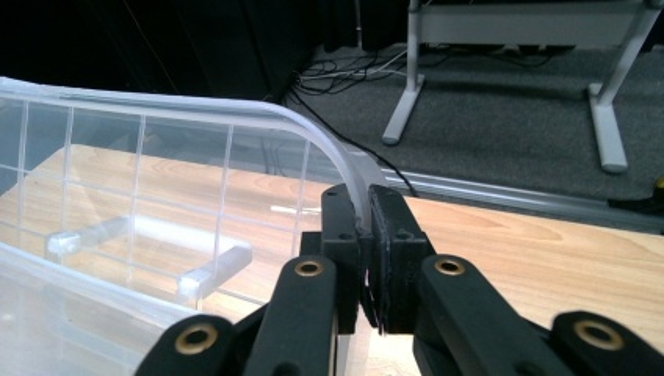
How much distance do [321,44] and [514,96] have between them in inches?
44.35

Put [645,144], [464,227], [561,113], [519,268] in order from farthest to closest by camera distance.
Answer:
[561,113], [645,144], [464,227], [519,268]

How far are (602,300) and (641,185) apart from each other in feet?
3.78

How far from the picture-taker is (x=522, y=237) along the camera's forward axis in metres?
0.32

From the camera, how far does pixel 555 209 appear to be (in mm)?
1095

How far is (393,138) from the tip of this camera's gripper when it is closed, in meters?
1.30

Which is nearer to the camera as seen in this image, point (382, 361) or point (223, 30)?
point (382, 361)

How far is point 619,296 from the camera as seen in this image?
0.892 ft

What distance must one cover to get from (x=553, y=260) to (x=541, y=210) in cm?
93.1

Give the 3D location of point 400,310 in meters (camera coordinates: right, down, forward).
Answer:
(0.015, 0.027, 0.075)

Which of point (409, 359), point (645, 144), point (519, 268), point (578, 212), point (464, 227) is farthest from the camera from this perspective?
point (645, 144)

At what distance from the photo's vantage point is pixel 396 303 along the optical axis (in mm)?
75

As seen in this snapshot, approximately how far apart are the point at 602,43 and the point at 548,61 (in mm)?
403

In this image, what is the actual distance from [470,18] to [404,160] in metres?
0.61

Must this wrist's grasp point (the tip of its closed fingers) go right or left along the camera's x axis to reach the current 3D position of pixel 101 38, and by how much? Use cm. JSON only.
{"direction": "left", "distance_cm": 81.9}

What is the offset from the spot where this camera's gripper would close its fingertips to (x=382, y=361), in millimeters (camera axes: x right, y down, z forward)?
(31, 128, 152)

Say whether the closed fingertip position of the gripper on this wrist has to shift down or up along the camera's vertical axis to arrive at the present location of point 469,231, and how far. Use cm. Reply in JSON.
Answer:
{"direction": "down", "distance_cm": 3.6}

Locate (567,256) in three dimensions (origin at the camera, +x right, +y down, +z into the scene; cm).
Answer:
(21.1, 6.1, 30.1)

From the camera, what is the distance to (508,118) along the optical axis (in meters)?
1.40

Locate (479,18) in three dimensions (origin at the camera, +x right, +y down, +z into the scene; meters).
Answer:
(0.571, -0.653, 1.300)

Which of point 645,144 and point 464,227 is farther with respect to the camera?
point 645,144

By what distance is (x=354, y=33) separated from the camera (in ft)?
6.29

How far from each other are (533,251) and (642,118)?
1.45 meters

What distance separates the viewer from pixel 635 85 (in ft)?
4.67

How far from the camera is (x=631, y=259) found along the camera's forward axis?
29.1 cm

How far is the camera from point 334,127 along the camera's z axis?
1529 millimetres

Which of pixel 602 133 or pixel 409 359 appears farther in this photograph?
pixel 602 133
